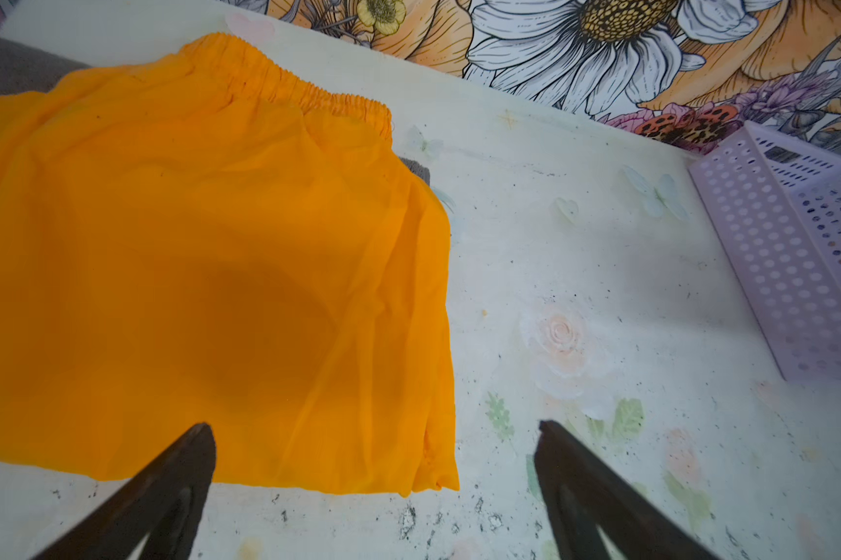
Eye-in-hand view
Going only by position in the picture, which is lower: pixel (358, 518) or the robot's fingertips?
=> pixel (358, 518)
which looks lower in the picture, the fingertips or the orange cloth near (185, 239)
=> the fingertips
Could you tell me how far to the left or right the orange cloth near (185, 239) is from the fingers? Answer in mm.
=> left: 106
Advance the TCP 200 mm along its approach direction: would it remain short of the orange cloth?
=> no
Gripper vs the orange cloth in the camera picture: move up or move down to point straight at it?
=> up
